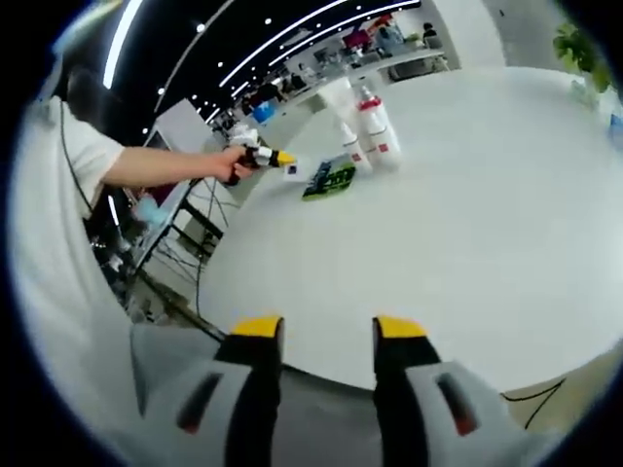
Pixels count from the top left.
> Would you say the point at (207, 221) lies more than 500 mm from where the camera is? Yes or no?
Yes.
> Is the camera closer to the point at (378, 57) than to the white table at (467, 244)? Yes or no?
No.
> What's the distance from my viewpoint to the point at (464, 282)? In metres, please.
I'd estimate 0.170 m.
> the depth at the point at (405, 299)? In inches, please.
It's about 7.8 in away.
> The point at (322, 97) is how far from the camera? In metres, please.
Estimated at 0.311 m.
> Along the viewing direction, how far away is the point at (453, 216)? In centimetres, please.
Roughly 22.6 cm.
